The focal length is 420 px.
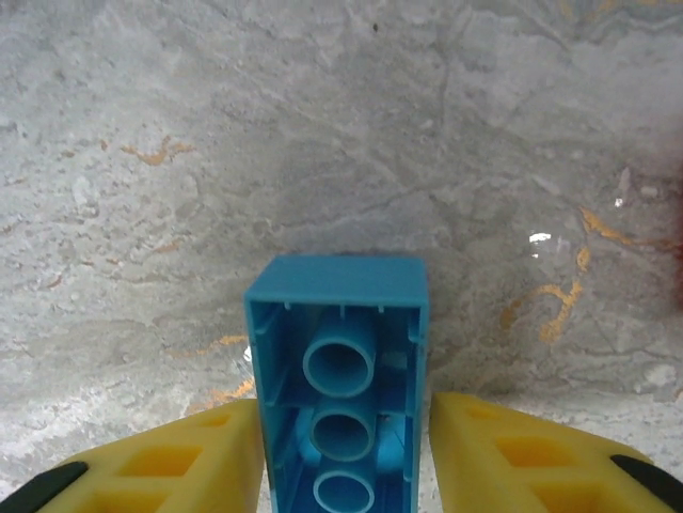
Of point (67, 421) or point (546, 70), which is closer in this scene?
point (546, 70)

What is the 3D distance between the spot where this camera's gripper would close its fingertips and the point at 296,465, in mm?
19

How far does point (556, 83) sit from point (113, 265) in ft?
0.342

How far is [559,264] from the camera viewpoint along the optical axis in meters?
0.086

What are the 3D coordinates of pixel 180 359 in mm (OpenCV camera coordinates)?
(-43, 27, 110)

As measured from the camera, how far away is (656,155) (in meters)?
0.076

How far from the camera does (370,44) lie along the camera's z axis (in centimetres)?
7.6

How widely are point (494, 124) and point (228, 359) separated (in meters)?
0.083

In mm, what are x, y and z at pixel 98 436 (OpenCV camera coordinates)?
(-74, 54, 125)

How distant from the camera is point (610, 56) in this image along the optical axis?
71 millimetres

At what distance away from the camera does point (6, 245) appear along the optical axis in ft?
0.343

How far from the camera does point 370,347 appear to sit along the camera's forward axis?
0.250 ft

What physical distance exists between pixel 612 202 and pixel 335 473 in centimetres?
7.7

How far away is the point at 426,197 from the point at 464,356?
39mm

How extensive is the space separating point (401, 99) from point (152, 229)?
0.207ft

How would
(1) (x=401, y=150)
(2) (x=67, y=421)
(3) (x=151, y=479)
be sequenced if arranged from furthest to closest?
(2) (x=67, y=421)
(1) (x=401, y=150)
(3) (x=151, y=479)

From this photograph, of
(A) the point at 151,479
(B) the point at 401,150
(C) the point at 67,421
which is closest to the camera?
(A) the point at 151,479

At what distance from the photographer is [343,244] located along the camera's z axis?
91 millimetres

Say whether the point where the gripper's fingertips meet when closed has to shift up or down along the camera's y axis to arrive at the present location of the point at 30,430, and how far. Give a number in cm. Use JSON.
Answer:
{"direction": "down", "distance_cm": 1.9}

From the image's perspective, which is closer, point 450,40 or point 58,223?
point 450,40

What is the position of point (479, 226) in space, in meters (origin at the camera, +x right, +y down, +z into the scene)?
(0.028, -0.006, 0.085)

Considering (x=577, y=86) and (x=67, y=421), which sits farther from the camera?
(x=67, y=421)

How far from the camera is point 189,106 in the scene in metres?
0.085

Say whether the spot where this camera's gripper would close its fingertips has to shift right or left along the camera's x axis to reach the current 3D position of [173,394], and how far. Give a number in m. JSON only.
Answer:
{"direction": "left", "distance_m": 0.048}

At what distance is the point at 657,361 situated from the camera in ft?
0.296

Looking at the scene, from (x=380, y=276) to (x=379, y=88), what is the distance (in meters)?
0.036

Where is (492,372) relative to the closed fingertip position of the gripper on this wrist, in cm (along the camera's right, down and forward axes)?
(3.4, -0.8, 0.4)
